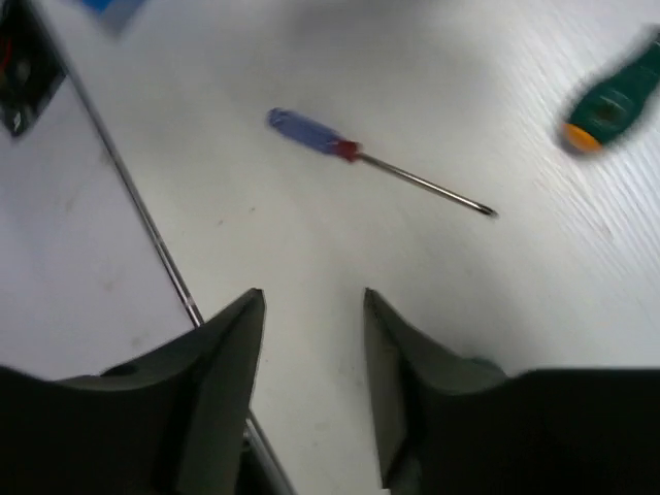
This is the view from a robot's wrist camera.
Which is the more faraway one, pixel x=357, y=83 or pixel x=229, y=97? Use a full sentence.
Depth comparison of pixel x=357, y=83 and pixel x=229, y=97: the farther is pixel x=229, y=97.
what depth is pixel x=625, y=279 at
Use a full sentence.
From the lens, pixel x=625, y=279 is about 0.222 m away.
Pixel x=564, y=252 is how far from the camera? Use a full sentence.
The estimated depth of pixel x=564, y=252 from the camera is 0.233 m.
